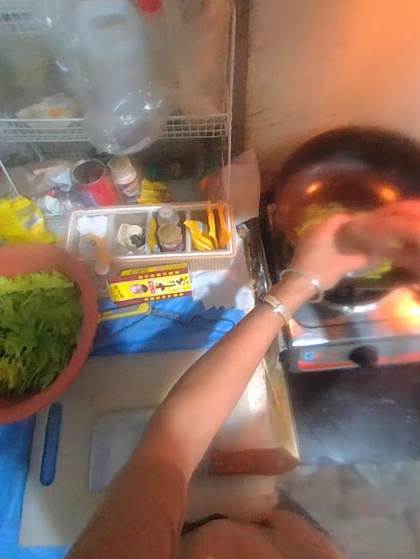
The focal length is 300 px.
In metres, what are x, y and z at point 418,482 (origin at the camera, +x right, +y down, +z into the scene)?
(0.788, 0.767, 1.152)

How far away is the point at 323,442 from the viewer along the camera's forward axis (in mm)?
606

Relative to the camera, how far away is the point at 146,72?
15.27 inches

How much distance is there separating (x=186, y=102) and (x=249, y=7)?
146 millimetres

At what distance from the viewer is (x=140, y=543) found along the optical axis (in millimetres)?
205

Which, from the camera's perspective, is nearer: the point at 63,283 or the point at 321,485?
the point at 63,283

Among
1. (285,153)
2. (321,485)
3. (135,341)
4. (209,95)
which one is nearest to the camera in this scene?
(209,95)

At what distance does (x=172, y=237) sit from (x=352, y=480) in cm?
127.0

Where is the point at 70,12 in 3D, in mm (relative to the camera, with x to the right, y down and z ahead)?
(-171, -328, 355)

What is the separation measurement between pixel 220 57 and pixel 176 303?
15.23 inches

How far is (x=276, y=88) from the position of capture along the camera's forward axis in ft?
1.725

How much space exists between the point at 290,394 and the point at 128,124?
22.91 inches

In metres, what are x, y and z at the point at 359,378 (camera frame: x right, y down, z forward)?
(0.329, 0.219, 0.665)

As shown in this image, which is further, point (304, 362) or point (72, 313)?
point (304, 362)

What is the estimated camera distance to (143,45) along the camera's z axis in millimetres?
377

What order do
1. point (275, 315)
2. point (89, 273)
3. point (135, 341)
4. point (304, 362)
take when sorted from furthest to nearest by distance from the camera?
point (304, 362) → point (135, 341) → point (89, 273) → point (275, 315)

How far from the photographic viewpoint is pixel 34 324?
49.6cm

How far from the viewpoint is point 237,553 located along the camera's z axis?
0.253m

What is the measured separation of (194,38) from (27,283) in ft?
1.542

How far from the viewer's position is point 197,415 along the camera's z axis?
304 mm

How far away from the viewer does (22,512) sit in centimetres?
44.7

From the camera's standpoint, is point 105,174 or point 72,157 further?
point 72,157

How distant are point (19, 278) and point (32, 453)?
0.293 m
